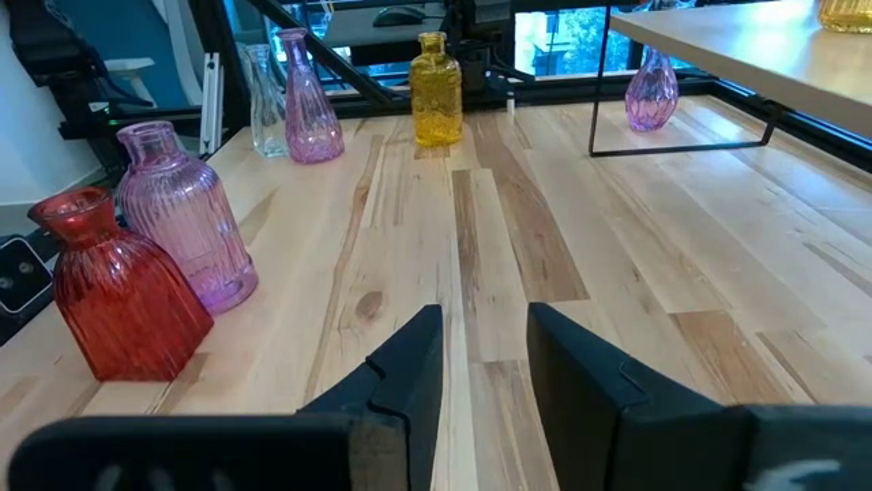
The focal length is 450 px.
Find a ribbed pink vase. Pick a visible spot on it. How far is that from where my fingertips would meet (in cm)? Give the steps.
Where the fingertips would meet: at (487, 323), depth ~ 10.9 cm
Ribbed pink vase: at (177, 212), depth ~ 27.7 cm
Forward = object depth - fingertip depth = 27.7 - 10.9 = 16.8 cm
Right of the fingertips ~ -17.9 cm
Down from the fingertips ~ -4.1 cm
Straight-line distance = sqrt(forward**2 + right**2 + down**2) = sqrt(16.8**2 + (-17.9)**2 + (-4.1)**2) = 24.9 cm
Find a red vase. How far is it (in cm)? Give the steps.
Location: (134, 314)
Opposite edges: (69, 192), (170, 379)
Size in the image = sqrt((170 - 69)**2 + (379 - 192)**2) = 213 px
Physical size ~ 11.8 cm
Depth = focal length * physical size / size in the image = 450 * 11.8 / 213 = 24.9 cm
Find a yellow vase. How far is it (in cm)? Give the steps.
Location: (433, 70)
Opposite edges: (435, 33), (435, 145)
Size in the image = 145 - 33 = 112 px
Physical size ~ 13.0 cm
Depth = focal length * physical size / size in the image = 450 * 13.0 / 112 = 52.2 cm
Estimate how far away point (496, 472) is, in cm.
20.8
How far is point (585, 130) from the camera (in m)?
0.581
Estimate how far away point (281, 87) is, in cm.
55.0
